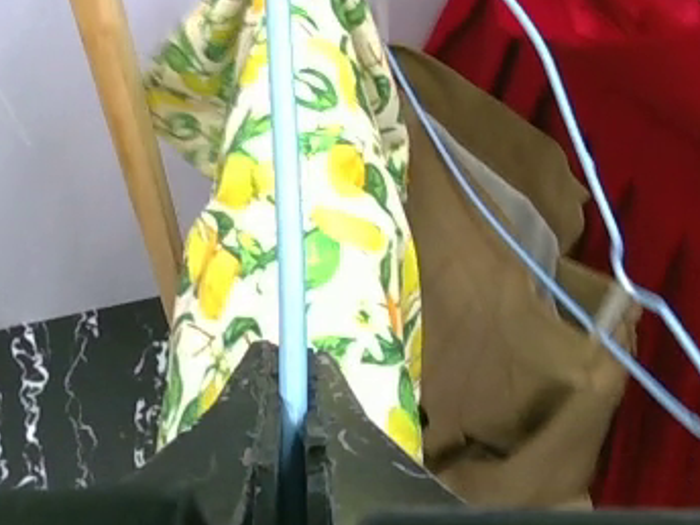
### quick q: point column 306, row 15 farther from cam than point column 615, row 481? (yes/no)
No

### Based on this photo, what's the distance between point column 78, row 57 and point column 306, row 15 (centimeters)? Use a full sentence.
The distance separating point column 78, row 57 and point column 306, row 15 is roughly 39.1 centimetres.

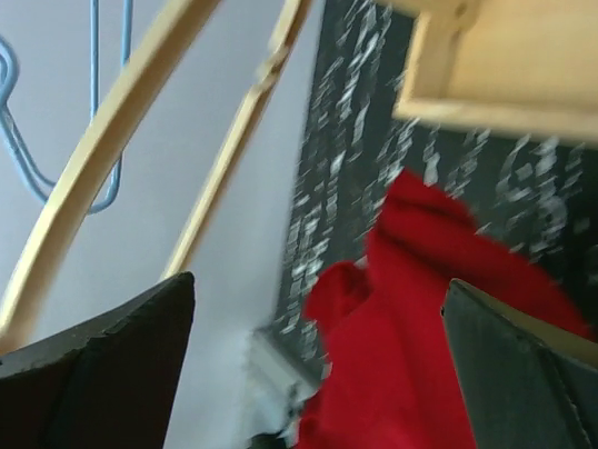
### quick q: point column 580, row 220 farther from cam than point column 293, row 343? (yes/no)
No

### Based on this photo, what's the distance between point column 580, row 220 and point column 123, row 366 (centimeters)? Use a full sentence.
The distance separating point column 580, row 220 and point column 123, row 366 is roughly 35.3 centimetres.

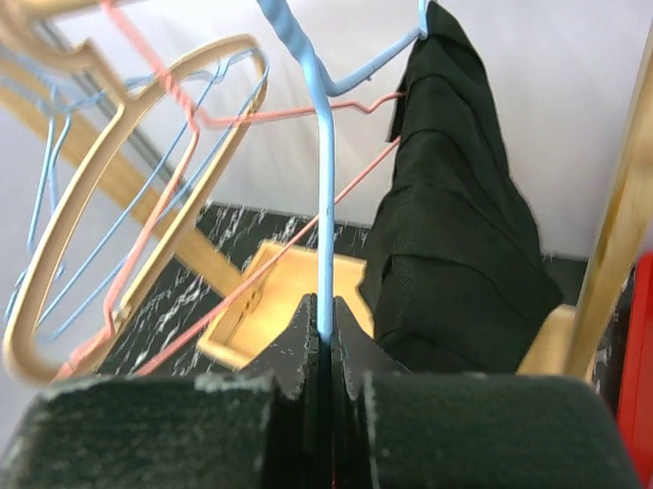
### quick q: point column 132, row 121 farther from cam than point column 228, row 216? (yes/no)
No

### Based on this photo, what's the distance between point column 122, row 165 and point column 284, row 179 (centimeters)? Use a full sentence.
The distance separating point column 122, row 165 and point column 284, row 179 is roughly 34.0 centimetres.

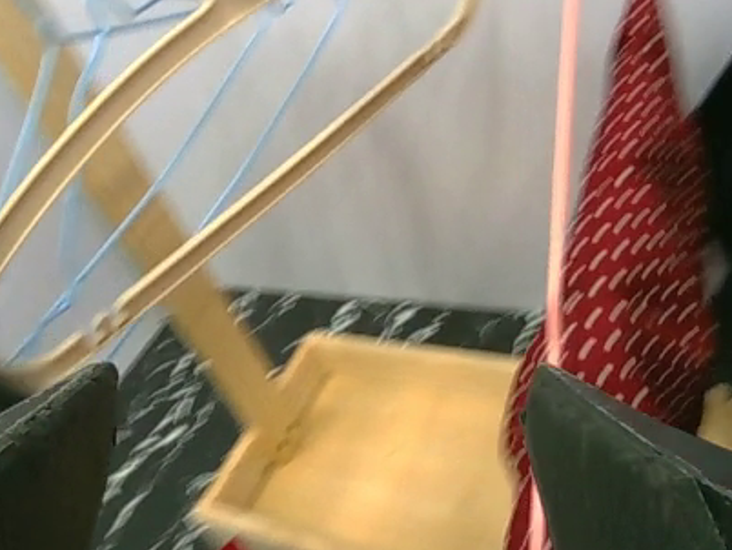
### quick q: point column 731, row 321 farther from cam than point column 368, row 139? (yes/no)
No

### Based on this photo, what's the distance between point column 217, row 15 and point column 627, row 239 (centimeters)? Use a full sentence.
The distance separating point column 217, row 15 and point column 627, row 239 is roughly 22.3 centimetres.

